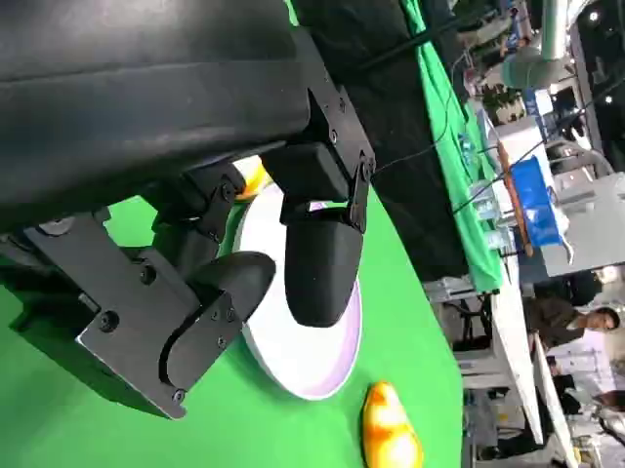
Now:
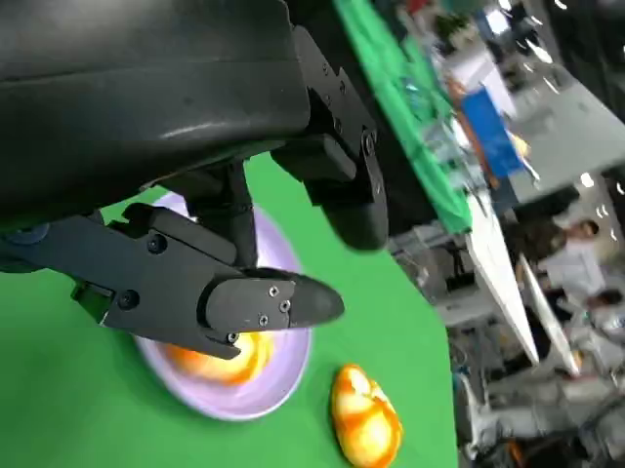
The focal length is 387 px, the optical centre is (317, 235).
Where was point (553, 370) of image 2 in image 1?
[550, 461]
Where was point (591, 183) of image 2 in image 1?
[614, 279]
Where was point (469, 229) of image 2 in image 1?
[497, 291]
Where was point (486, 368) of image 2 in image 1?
[479, 444]
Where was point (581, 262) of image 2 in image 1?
[593, 356]
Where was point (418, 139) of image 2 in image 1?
[465, 194]
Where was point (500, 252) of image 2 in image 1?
[519, 322]
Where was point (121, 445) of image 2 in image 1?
[202, 387]
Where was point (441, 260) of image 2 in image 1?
[451, 321]
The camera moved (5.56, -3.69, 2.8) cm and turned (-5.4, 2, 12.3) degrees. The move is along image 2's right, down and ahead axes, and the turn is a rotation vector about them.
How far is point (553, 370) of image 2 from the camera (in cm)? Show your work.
Same point in image 1: (550, 461)
Lens distortion: small
With the camera's turn undone = (550, 461) rotated by (5.4, -2, -12.3) degrees = (559, 362)
Disparity in y = 362 - 370 = -8 px, too small to triangulate
Depth by eye ~ 231.7 cm
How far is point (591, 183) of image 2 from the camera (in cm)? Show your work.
Same point in image 1: (614, 279)
Lens distortion: small
With the camera's turn undone = (614, 279) rotated by (5.4, -2, -12.3) degrees = (592, 181)
Disparity in y = 181 - 183 = -2 px, too small to triangulate
Depth by eye ~ 378.1 cm
